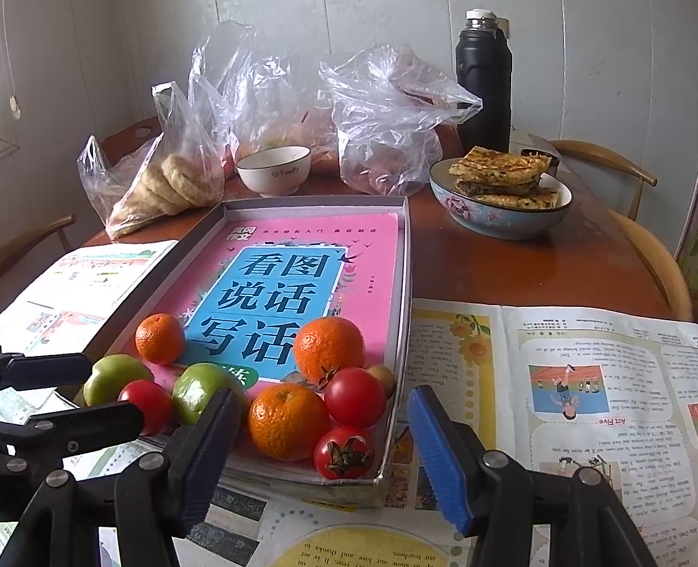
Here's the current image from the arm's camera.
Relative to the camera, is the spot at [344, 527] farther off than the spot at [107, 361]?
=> no
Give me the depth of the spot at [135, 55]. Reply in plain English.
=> The estimated depth of the spot at [135, 55] from the camera is 98.4 cm.
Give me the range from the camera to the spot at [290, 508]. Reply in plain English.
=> The range from the camera to the spot at [290, 508] is 15.0 cm.
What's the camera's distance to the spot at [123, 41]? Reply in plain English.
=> From where the picture was taken, the spot at [123, 41] is about 93.7 cm away.
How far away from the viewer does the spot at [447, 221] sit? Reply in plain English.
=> The photo places the spot at [447, 221] at a depth of 39.7 cm.
